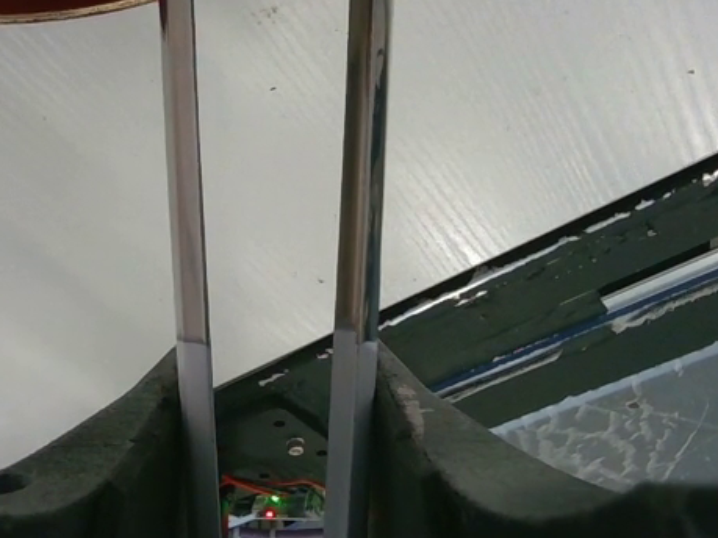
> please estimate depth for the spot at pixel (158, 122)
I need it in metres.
Looks like 0.223 metres.
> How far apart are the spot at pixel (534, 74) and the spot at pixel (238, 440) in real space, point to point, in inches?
Estimated: 9.6 inches.
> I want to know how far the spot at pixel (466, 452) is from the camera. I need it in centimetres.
I'd say 8.4 centimetres.
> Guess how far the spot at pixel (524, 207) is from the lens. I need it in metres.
Its depth is about 0.274 metres.
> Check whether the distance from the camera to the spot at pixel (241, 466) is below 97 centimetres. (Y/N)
Y
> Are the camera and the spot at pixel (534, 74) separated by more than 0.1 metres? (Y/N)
Y
